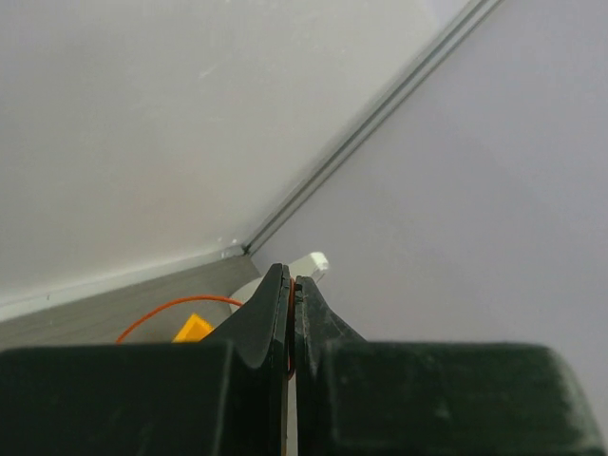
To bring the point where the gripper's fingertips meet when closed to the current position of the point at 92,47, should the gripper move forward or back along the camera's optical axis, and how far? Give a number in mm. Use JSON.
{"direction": "forward", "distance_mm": 166}

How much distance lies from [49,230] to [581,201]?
0.749 m

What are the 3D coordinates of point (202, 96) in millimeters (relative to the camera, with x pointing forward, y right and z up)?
(442, -110, 142)

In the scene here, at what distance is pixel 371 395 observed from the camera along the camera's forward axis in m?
0.032

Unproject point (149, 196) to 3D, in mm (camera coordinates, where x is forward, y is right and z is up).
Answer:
(534, -202, 42)

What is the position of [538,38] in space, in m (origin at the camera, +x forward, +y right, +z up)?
(0.646, 0.370, 0.299)

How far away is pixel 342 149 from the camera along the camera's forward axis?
2.641 ft

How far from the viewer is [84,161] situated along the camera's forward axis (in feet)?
1.333

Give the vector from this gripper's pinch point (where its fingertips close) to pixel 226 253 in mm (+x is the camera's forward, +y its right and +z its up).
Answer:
(728, -161, -35)

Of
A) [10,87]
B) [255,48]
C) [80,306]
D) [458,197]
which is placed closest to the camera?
[10,87]

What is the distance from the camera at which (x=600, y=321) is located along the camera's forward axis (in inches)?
25.52

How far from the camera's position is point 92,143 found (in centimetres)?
39.7

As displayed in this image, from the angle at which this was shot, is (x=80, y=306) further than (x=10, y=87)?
Yes

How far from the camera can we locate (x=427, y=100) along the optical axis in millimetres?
738

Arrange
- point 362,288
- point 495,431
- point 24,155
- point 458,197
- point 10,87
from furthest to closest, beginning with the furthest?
point 362,288 > point 458,197 > point 24,155 > point 10,87 > point 495,431

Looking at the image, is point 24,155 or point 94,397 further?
point 24,155

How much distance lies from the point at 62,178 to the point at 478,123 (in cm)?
62.9

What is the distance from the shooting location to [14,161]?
13.88 inches

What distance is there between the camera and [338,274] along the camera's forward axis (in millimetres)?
865

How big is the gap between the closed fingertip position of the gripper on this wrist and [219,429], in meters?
0.115

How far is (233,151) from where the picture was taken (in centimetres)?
57.6

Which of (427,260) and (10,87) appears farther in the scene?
(427,260)

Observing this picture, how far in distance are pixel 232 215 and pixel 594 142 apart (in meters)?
0.602

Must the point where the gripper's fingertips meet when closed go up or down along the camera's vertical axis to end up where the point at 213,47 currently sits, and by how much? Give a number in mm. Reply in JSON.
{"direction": "up", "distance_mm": 194}

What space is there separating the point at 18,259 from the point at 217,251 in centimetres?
41.6

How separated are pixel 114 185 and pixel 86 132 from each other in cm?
9.9

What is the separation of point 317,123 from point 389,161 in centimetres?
18.4
